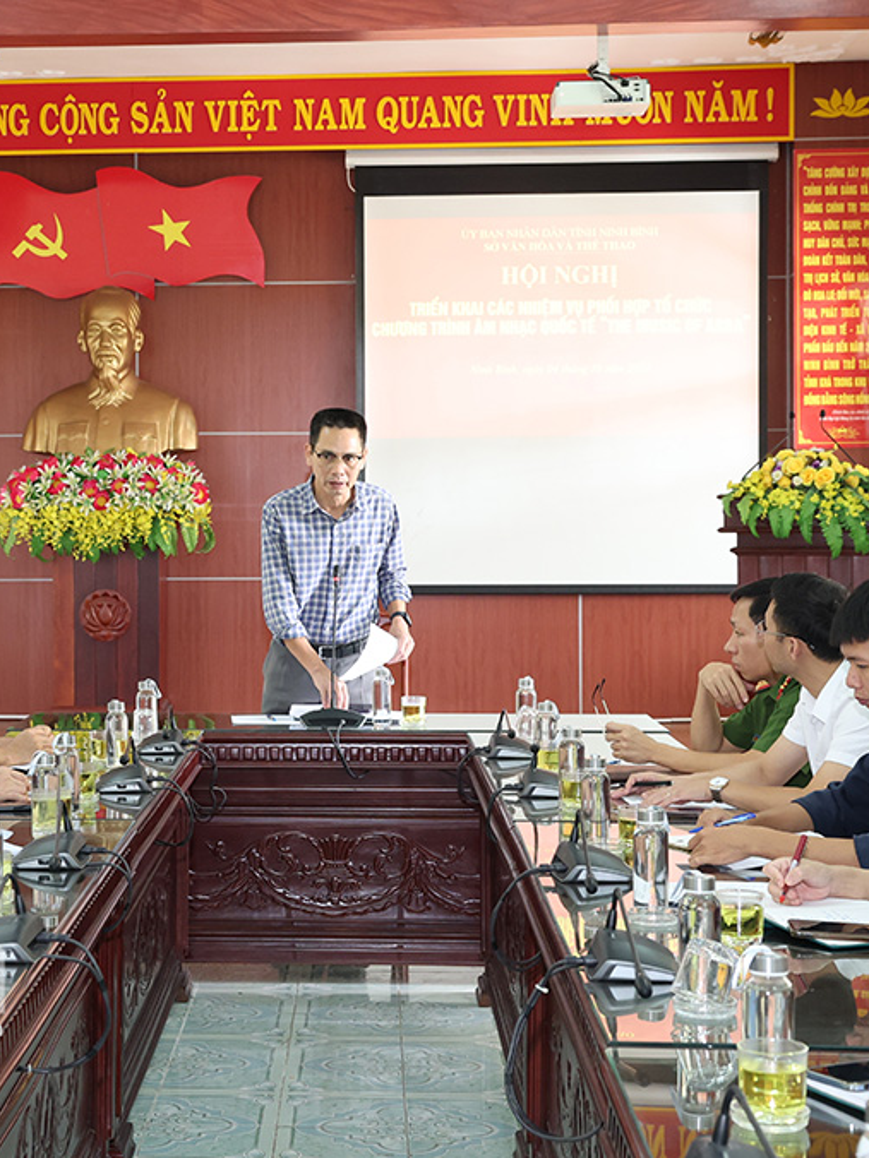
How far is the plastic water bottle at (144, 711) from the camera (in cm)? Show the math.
Endpoints: (147, 678), (144, 740)
Physical size ≈ 16.7 cm
Apparent size = √((147 − 144)² + (740 − 678)²) = 62 px
Focal length ≈ 1590 px
Distance = focal length × physical size ÷ apparent size = 1590 × 16.7 ÷ 62 = 428.3 cm
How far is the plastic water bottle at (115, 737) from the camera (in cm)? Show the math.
Endpoints: (111, 699), (118, 765)
Physical size ≈ 16.2 cm
Apparent size = √((118 − 111)² + (765 − 699)²) = 66 px
Distance = focal length × physical size ÷ apparent size = 1590 × 16.2 ÷ 66 = 390.3 cm
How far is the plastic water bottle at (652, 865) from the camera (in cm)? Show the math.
Endpoints: (650, 805), (650, 912)
Physical size ≈ 16.1 cm
Apparent size = 912 − 805 = 107 px
Distance = focal length × physical size ÷ apparent size = 1590 × 16.1 ÷ 107 = 239.2 cm
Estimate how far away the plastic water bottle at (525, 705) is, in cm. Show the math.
Endpoints: (528, 675), (526, 742)
Physical size ≈ 18.1 cm
Apparent size = √((528 − 526)² + (742 − 675)²) = 67 px
Distance = focal length × physical size ÷ apparent size = 1590 × 18.1 ÷ 67 = 429.5 cm
